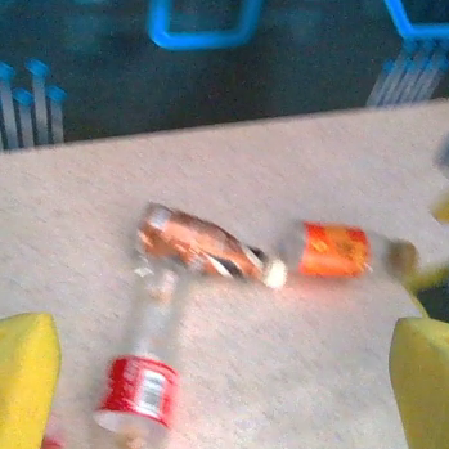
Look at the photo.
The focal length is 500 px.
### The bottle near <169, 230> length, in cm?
17.0 cm

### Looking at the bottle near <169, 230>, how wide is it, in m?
0.047 m

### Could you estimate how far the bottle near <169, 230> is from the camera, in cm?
52.1 cm

